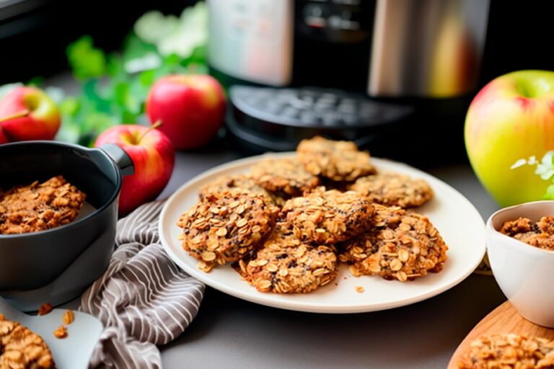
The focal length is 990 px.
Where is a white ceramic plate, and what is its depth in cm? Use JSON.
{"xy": [344, 294], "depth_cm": 73.4}
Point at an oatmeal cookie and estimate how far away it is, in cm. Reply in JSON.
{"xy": [397, 246], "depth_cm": 74.2}
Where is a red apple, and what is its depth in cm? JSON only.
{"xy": [144, 162], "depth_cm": 85.2}
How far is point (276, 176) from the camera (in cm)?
83.7
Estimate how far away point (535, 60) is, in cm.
93.3
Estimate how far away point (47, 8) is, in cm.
110.2
